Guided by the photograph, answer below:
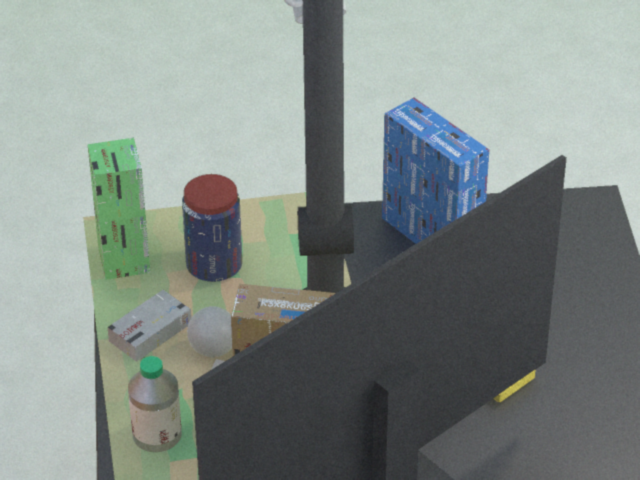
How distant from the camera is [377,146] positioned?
465.6cm

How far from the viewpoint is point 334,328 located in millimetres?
2284

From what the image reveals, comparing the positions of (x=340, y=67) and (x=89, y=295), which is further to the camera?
(x=89, y=295)

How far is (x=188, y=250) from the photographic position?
9.557ft

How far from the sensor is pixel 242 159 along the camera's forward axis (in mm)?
4622

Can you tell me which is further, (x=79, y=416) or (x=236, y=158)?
(x=236, y=158)

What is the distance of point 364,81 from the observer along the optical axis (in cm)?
484.0

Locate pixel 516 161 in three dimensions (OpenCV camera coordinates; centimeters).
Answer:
(45.3, -18.1, 461.3)

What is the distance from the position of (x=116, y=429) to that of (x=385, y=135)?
0.594m

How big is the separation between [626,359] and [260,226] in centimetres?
59.3

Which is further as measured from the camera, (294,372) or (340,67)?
(340,67)

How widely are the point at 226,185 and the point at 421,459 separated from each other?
504 mm

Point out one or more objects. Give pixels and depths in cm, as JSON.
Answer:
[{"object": "jar", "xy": [212, 227], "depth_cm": 285.8}]

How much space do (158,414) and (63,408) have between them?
1.437 metres

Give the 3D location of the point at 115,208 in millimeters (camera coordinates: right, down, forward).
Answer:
(-292, -45, 2854)

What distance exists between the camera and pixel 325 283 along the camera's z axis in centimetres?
279.5

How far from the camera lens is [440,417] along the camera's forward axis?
2.560 metres

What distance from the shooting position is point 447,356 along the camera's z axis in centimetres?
249.2
